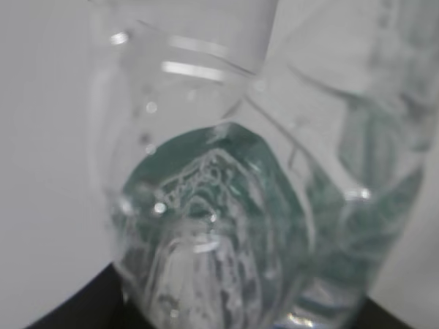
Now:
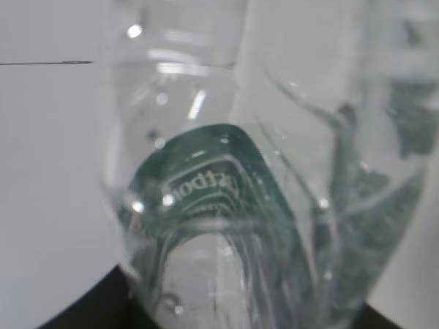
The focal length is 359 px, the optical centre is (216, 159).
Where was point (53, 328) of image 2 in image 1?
on the gripper
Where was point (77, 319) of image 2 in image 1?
on the gripper
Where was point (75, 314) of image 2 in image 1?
on the gripper
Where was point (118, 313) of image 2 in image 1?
on the gripper
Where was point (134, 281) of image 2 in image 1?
on the gripper
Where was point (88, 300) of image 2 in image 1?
on the gripper
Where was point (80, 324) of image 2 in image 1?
on the gripper
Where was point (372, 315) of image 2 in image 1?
on the gripper
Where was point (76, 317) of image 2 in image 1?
on the gripper
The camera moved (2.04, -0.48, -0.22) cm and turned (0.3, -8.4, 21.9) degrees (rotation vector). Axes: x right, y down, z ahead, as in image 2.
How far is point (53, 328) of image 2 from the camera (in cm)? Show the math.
Match in image 1: it moves with the camera, so can't triangulate
Depth by eye ≈ 7.0 cm
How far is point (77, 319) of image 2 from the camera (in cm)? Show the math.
Match in image 1: it moves with the camera, so can't triangulate
Depth by eye ≈ 7.2 cm
